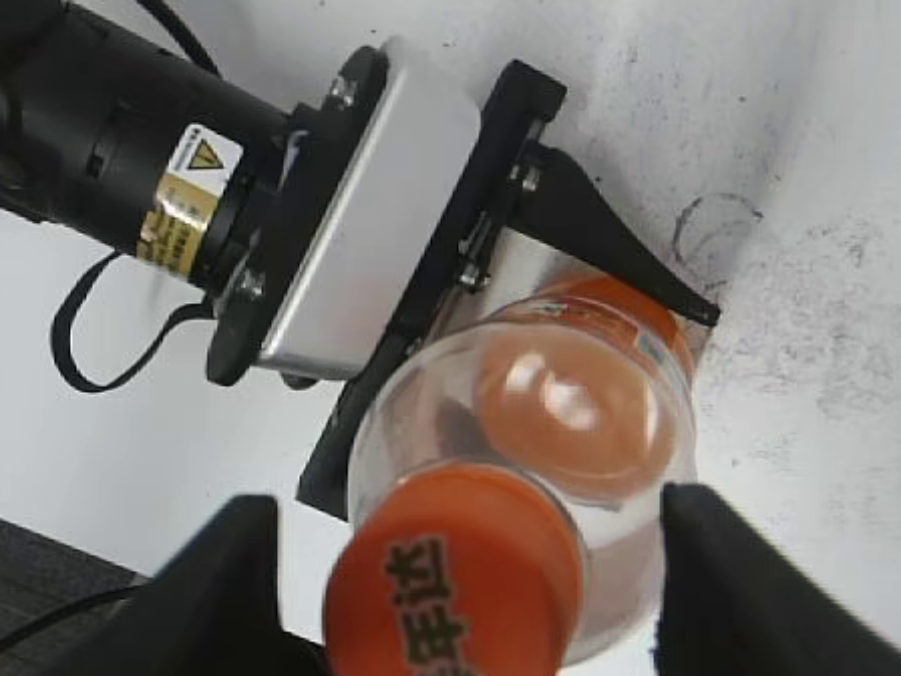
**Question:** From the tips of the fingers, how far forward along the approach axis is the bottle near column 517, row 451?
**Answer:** about 28 millimetres

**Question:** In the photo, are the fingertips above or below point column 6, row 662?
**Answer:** above

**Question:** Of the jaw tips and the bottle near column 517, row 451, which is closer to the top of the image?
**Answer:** the bottle near column 517, row 451

